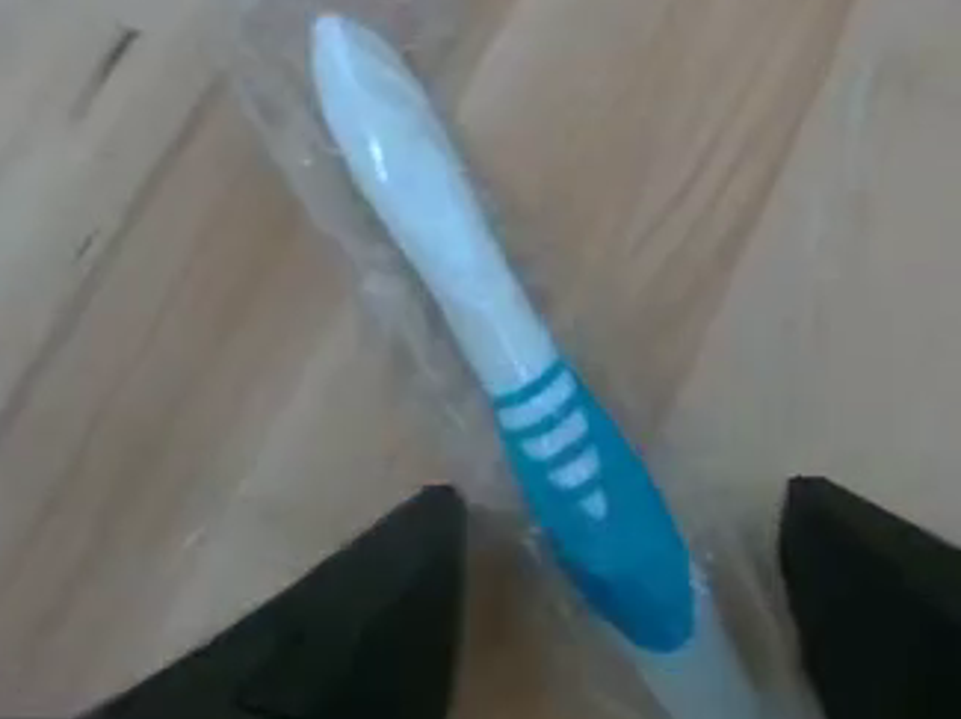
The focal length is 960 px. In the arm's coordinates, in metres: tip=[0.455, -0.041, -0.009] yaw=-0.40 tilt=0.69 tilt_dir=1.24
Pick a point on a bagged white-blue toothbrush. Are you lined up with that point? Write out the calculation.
Bagged white-blue toothbrush: at (495, 397)
Going straight down, the gripper lands at: (635, 502)
Gap right in the picture ≈ -0.015 m
Gap up in the picture ≈ 0.011 m
Picture right, in the arm's axes = (cos(yaw), sin(yaw)) = (cos(-0.40), sin(-0.40)) = (0.921, -0.389)
Picture up, in the arm's axes = (-sin(yaw), cos(yaw)) = (0.389, 0.921)
Move = gap right × picture right + gap up × picture up = -0.015 × (0.921, -0.389) + 0.011 × (0.389, 0.921) = (-0.010, 0.016) m
New position = tip + move = (0.455, -0.041) + (-0.010, 0.016) = (0.445, -0.025) m
Length of the move = √((-0.010)² + 0.016²) = 0.019 m
Lined up (within 0.02 m)? 0.019 < 0.02, so yes
